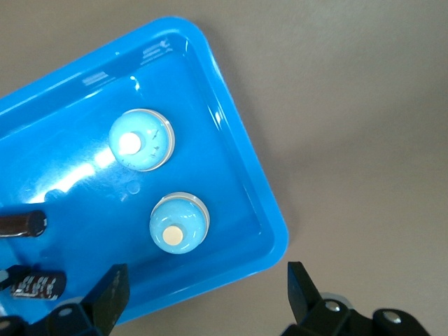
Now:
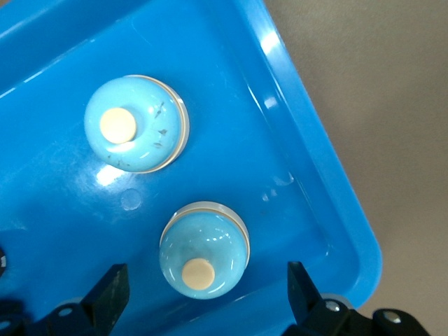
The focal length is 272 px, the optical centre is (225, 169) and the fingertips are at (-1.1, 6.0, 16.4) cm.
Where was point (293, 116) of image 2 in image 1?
[234, 137]
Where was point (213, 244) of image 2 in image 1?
[184, 219]
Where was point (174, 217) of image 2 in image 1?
[161, 200]
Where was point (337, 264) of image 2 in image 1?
[264, 239]
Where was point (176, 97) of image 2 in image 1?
[164, 121]
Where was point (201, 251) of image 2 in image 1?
[176, 222]
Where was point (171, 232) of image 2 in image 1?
[157, 210]
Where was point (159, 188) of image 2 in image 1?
[153, 181]
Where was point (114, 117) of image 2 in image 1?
[128, 137]
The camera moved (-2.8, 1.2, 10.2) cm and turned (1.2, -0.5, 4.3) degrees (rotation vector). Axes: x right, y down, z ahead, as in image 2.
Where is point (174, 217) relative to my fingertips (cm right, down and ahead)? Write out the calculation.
Same point in image 1: (161, 200)
Lens distortion: small
Without the rotation = (161, 200) rotated by (-1.2, 0.5, -4.3) degrees = (166, 210)
Parallax in x = 166 - 174 = -8 px, too small to triangulate
Estimated depth ≈ 18.5 cm
Right of the camera = (x - centre x) * depth / focal length = (174 - 225) * 18.5 / 272 = -3.5 cm
Down from the camera = (y - centre y) * depth / focal length = (217 - 169) * 18.5 / 272 = 3.3 cm
From the fingertips = (right, down, depth) - fingertips = (-3.5, 3.3, 18.5) - (-1.1, 6.0, 16.4) = (-2.4, -2.7, 2.1) cm
Between the fingers? no
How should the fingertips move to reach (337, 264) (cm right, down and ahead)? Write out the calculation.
Same point in image 1: (264, 239)
Lens distortion: small
Without the rotation = (264, 239) rotated by (-1.2, 0.5, -4.3) degrees = (272, 242)
Parallax in x = 272 - 337 = -65 px
Pixels from centre = 272 - 225 = 47 px
Depth = (focal length * move right - pixels from centre * move ahead) / parallax = (272 * (-2.8) - 47 * 10.2) / (-65) = (-761.6 - 479.4) / (-65) = -1241 / (-65) = 19.1 cm
Right of the camera ≈ 8.0 cm
Down from the camera ≈ 6.8 cm
From the fingertips = (right, down, depth) - fingertips = (8.0, 6.8, 19.1) - (-1.1, 6.0, 16.4) = (9.1, 0.8, 2.7) cm
Between the fingers? no
